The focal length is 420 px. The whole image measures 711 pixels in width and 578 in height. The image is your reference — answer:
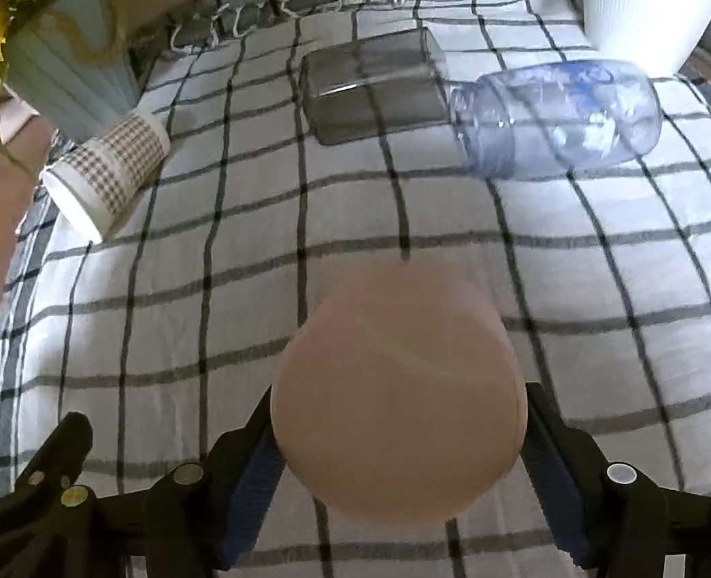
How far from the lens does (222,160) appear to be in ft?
0.972

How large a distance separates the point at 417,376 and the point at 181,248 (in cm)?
22.1

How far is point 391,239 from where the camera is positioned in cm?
23.4

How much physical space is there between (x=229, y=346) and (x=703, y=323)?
0.873 feet

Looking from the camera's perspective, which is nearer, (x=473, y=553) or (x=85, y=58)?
(x=473, y=553)

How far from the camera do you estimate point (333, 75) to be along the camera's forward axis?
24.1 centimetres

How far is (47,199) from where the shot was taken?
33.3 cm

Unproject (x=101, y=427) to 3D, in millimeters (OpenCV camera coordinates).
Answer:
(-159, 84, 213)

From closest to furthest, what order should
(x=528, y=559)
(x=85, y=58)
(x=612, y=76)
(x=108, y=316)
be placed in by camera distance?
(x=528, y=559), (x=612, y=76), (x=108, y=316), (x=85, y=58)

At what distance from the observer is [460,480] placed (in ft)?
0.268

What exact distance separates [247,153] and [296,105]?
0.195ft

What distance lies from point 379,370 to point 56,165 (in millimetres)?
287

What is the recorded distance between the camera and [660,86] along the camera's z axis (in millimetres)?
263

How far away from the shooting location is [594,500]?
6.2cm

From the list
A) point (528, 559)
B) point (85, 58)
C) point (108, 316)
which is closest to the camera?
point (528, 559)

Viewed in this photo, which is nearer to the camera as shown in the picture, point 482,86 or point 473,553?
point 473,553

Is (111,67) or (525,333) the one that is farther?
(111,67)

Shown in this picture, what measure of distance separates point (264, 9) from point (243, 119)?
0.183 meters

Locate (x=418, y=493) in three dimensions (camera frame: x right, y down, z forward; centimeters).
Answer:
(1.3, 4.5, 8.3)

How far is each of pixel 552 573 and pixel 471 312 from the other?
0.467ft

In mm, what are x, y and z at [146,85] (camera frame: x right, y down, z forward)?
(-242, -225, 391)

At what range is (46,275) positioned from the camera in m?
0.278

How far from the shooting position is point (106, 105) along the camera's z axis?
1.114 feet
